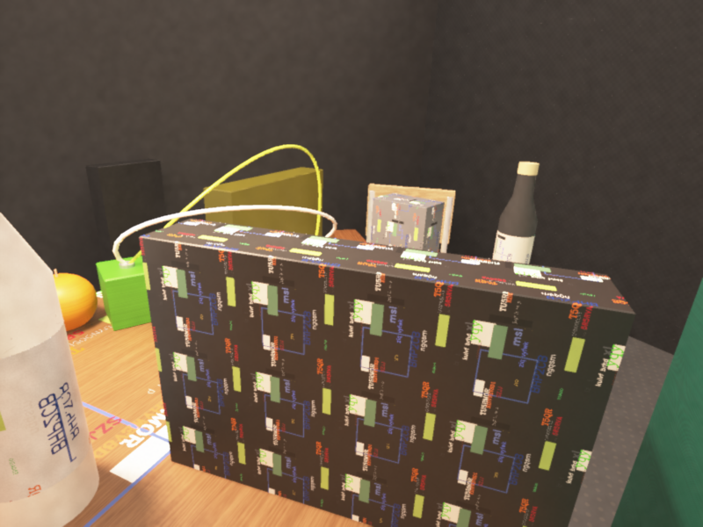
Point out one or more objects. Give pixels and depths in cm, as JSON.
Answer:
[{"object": "box", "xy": [381, 373], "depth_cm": 27.2}, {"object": "bottle", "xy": [518, 219], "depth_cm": 67.4}]

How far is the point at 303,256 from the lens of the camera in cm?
27.0

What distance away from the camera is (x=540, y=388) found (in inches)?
9.53

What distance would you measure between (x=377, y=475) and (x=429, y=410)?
0.243ft

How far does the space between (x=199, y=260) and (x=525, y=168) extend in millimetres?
554

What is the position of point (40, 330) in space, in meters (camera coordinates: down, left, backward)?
(0.044, 0.202, -0.270)

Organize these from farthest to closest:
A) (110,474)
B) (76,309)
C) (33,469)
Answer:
(76,309) > (110,474) > (33,469)

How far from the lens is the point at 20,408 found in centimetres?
26.9

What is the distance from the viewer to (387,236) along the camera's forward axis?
691mm

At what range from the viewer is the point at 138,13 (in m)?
2.256

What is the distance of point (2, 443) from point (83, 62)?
2.555 m

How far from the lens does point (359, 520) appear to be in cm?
32.3

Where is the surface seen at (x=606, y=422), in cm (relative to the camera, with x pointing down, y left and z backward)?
(67.5, -108.0, -175.4)

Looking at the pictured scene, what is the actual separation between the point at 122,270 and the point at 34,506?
338mm

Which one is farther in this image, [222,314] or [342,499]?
[342,499]

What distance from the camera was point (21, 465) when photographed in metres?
0.279

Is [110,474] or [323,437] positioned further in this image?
[110,474]

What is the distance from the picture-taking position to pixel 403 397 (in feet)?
0.895
